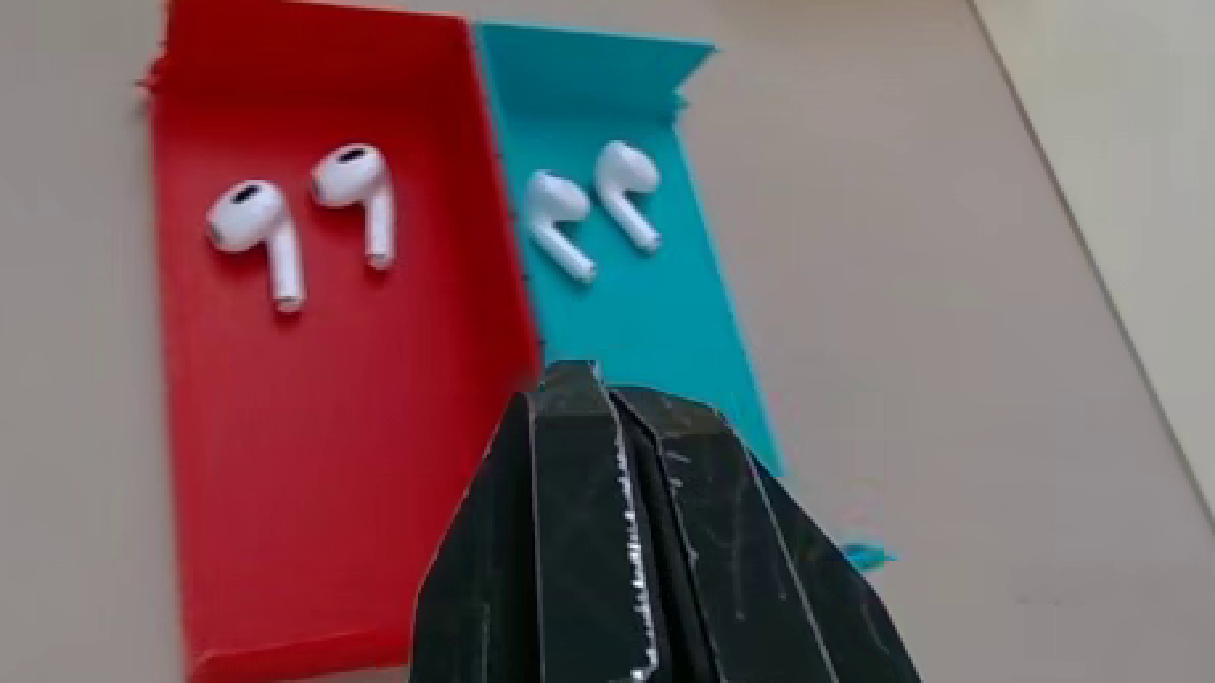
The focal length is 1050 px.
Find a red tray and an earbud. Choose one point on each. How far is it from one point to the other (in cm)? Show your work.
Red tray: pixel (329, 430), depth ~ 22.9 cm
Earbud: pixel (247, 218), depth ~ 23.5 cm
Gap in the image plane ~ 5.1 cm
Depth gap = 23.5 - 22.9 = 0.6 cm
Distance = sqrt(gap in the image plane**2 + depth gap**2) = sqrt(5.1**2 + 0.6**2) = 5.1 cm
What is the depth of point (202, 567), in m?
0.21
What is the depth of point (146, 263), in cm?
23.5
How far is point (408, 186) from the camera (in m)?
0.27
